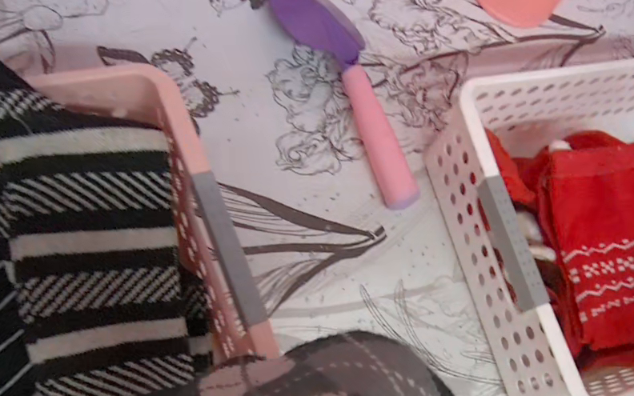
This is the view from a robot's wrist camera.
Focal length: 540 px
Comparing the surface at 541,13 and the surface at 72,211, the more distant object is the surface at 541,13.
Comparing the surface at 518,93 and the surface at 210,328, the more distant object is the surface at 518,93.
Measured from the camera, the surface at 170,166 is 12 inches away.
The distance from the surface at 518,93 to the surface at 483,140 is 3 inches.
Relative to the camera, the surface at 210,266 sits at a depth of 12 inches.
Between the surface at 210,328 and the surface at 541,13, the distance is 16 inches.
